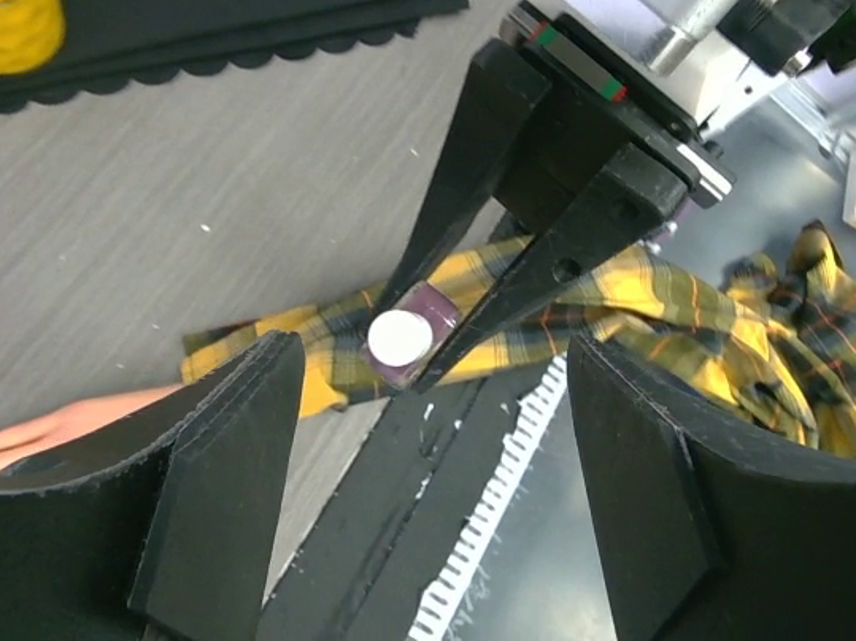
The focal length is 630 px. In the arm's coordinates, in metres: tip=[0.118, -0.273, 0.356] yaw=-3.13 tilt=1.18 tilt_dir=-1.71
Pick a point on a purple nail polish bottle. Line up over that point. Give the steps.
Purple nail polish bottle: at (405, 335)
Going straight down, the gripper lands at: (403, 352)
Error right in the image ≈ 0.001 m
Error up in the image ≈ 0.005 m
Image right, in the arm's axes = (cos(yaw), sin(yaw)) = (cos(-3.13), sin(-3.13)) = (-1.000, -0.012)
Image up, in the arm's axes = (-sin(yaw), cos(yaw)) = (0.012, -1.000)
Move = error right * image right + error up * image up = 0.001 * (-1.000, -0.012) + 0.005 * (0.012, -1.000) = (-0.001, -0.005) m
Goal = tip + move = (0.118, -0.273) + (-0.001, -0.005) = (0.117, -0.278) m
Distance to move = sqrt((-0.001)^2 + (-0.005)^2) = 0.005 m
Lined up to begin with (within 0.02 m)? 0.005 < 0.02, so yes
